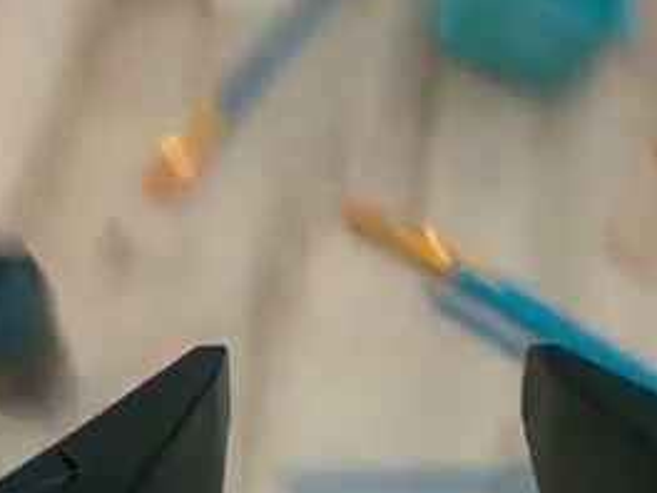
Judging by eye, pixel (123, 153) is 361 millimeters from the camera.
Straight-line distance, pixel (431, 387) to pixel (250, 476): 84 millimeters.
The estimated distance from pixel (446, 183) to pixel (123, 153) is 151 millimeters.
Comparing how far pixel (182, 347) and pixel (643, 217) are from the camera, the farther is pixel (643, 217).
The distance between the camera and pixel (120, 8) comes out to 397 millimeters.
Along the camera's viewing axis, pixel (446, 183) is 386 millimeters out.
The distance from the camera to pixel (250, 476) is 308 millimeters.
The direct distance between pixel (643, 217) and pixel (120, 8) works out to 278 millimeters.
